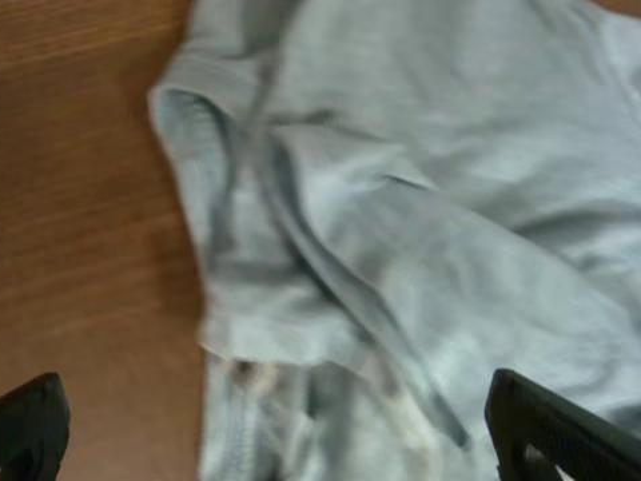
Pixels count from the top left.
The pale blue-green soft cloth T-shirt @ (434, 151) — how far ahead of the fingertips along the approach axis? Tell me briefly.
101 mm or so.
Sideways and up-down adjustment to point the claw at the pale blue-green soft cloth T-shirt? Answer in a sentence.
Move 63 mm to the right and 28 mm up to align with the pale blue-green soft cloth T-shirt.
